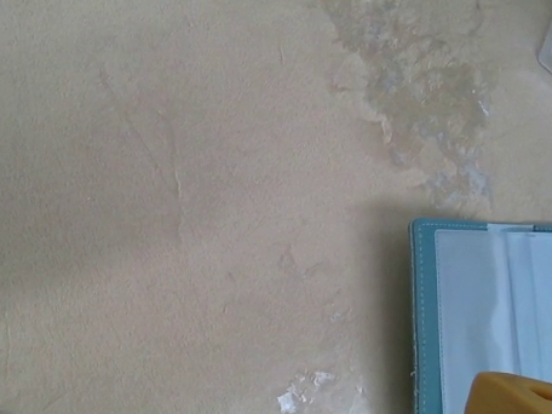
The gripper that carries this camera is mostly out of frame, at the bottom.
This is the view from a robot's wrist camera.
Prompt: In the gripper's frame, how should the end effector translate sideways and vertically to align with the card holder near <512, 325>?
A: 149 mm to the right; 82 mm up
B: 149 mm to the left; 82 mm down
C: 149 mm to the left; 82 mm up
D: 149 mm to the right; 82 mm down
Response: D

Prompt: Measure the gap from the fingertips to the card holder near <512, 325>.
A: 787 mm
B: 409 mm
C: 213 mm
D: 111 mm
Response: C

